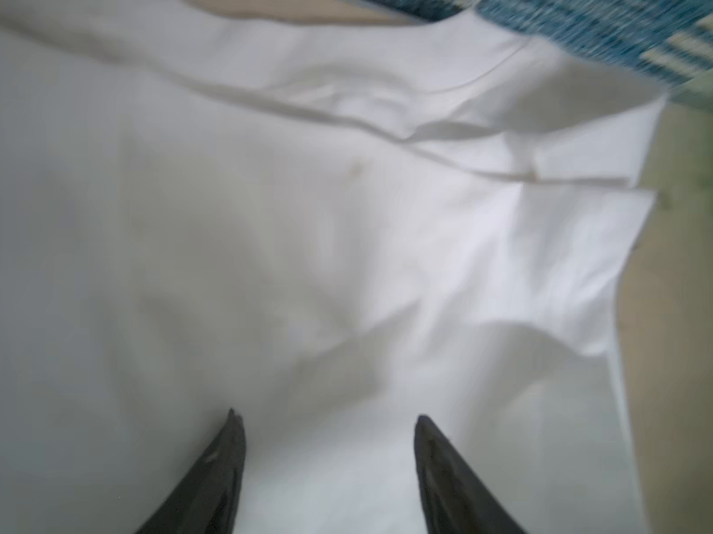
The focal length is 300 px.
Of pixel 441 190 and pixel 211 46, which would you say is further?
pixel 441 190

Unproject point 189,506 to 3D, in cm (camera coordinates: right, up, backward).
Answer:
(-3.5, -4.6, -6.0)

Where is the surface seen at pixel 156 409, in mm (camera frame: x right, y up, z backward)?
(-64, -43, -92)

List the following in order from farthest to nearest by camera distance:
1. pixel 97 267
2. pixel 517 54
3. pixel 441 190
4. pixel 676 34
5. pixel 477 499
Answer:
pixel 676 34
pixel 517 54
pixel 441 190
pixel 97 267
pixel 477 499

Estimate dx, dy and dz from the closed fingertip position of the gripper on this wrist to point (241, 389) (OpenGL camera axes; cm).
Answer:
(-3.1, 0.9, -0.8)

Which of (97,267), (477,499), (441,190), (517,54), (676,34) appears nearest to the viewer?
(477,499)

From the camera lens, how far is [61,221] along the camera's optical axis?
83 millimetres

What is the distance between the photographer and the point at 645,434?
0.625 ft

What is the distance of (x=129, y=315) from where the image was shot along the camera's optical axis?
90mm

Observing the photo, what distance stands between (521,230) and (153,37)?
0.567ft

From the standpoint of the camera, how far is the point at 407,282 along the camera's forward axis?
129 mm

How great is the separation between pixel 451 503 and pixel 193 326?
8.7 centimetres

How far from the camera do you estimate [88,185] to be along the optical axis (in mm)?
86

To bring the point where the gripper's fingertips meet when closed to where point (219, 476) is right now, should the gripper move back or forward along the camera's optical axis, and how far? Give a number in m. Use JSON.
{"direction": "back", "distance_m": 0.023}

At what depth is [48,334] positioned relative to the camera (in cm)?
8.1

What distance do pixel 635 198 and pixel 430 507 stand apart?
216 mm

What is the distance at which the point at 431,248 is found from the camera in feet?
0.441

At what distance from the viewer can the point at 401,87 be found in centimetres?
13.6

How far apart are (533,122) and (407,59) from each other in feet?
0.258

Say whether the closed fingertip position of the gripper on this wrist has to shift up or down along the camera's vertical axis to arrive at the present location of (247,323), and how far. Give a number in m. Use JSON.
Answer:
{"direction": "up", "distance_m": 0.030}

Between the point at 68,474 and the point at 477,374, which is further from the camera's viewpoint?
the point at 477,374

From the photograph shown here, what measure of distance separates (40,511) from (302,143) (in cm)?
13.5

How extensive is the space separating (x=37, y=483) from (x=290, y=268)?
9.3cm

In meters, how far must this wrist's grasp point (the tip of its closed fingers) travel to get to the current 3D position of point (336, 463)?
0.029

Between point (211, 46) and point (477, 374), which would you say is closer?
point (211, 46)

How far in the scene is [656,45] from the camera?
22.1cm

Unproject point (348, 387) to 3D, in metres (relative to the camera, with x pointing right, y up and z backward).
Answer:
(-0.004, -0.044, -0.118)
